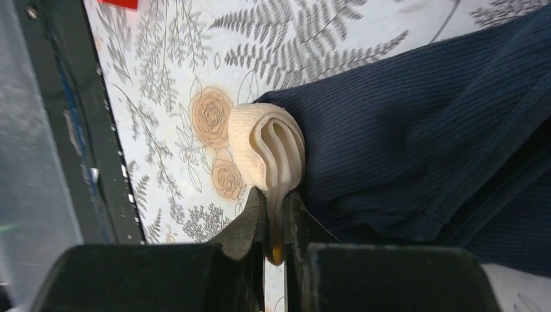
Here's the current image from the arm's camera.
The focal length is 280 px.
Tell me if the navy cloth seen at (423, 130) is farther away than the spot at (30, 258). (Y/N)
Answer absent if you can't see it.
Answer: N
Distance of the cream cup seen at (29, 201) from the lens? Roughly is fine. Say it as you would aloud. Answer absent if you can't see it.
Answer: absent
